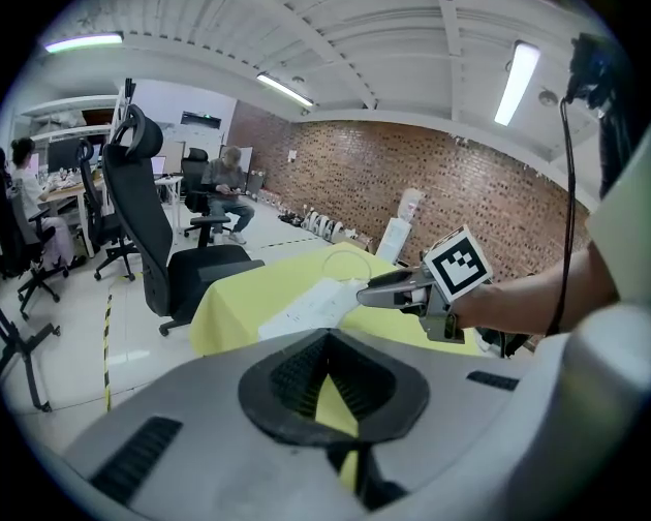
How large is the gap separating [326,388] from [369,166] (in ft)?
10.03

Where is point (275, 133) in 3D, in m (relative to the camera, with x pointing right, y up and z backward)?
(-1.495, 3.720, -3.691)

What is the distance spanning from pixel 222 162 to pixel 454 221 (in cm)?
321.7

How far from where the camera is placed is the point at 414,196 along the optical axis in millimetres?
2010

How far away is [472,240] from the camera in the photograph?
140 mm

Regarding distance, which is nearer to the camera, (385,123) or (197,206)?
(197,206)

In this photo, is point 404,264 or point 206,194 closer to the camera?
point 206,194

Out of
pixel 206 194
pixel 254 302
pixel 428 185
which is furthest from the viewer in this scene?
pixel 428 185

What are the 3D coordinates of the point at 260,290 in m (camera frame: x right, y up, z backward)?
(-0.138, -0.066, -0.320)

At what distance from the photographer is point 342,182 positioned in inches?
113.03

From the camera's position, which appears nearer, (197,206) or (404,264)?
(197,206)

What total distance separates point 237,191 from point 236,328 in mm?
1969

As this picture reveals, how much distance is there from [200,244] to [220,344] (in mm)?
769

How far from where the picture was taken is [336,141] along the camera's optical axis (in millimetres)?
2719

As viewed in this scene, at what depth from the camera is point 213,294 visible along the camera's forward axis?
28.9 centimetres

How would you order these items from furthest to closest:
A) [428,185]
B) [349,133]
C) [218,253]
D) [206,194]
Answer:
[349,133]
[428,185]
[206,194]
[218,253]

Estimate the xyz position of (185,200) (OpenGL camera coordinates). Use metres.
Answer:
(-1.715, 0.716, -1.453)

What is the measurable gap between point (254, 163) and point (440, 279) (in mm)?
6002

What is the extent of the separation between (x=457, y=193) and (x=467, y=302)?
2.61 m

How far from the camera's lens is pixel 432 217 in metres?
2.09

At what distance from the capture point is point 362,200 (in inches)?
107.05

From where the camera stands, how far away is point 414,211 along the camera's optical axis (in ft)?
7.30

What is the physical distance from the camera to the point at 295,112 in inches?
115.42
